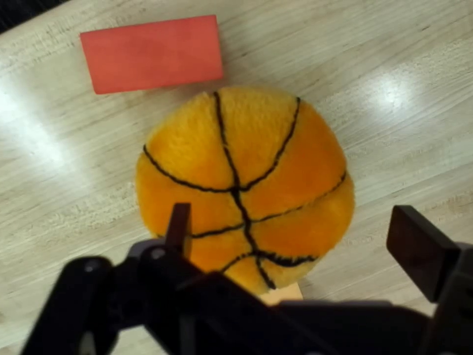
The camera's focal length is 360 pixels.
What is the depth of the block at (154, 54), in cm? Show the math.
Physical size: about 8.0 cm
Opposite edges: (87, 64), (219, 46)
Size in the image = sqrt((219 - 87)^2 + (64 - 46)^2) = 133 px
Distance = focal length * physical size / size in the image = 360 * 8.0 / 133 = 21.7 cm
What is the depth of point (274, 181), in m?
0.18
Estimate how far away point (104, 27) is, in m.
0.24
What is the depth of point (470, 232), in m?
0.34
